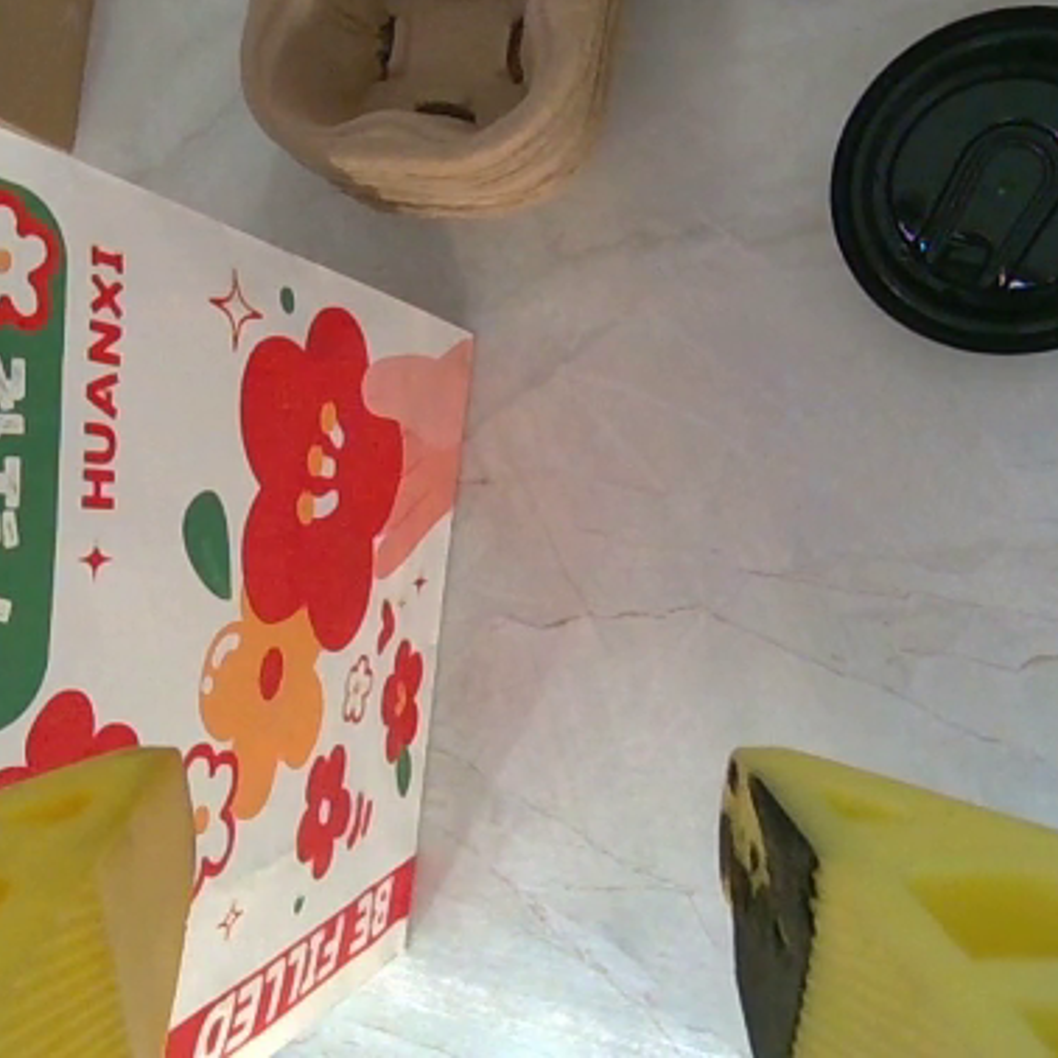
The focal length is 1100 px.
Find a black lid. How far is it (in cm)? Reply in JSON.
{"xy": [1025, 163], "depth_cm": 30.1}
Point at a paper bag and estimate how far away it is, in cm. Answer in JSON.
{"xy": [88, 457], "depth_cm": 20.6}
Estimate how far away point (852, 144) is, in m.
0.303
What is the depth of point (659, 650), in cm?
34.8
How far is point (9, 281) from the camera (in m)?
0.190
